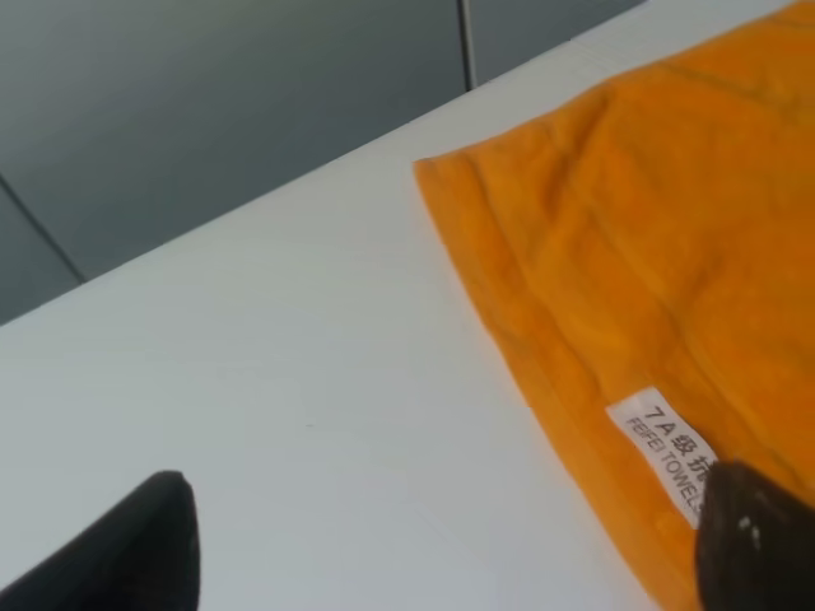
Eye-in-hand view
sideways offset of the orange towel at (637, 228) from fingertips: right by 13.1 cm
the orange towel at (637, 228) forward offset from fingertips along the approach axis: 34.1 cm
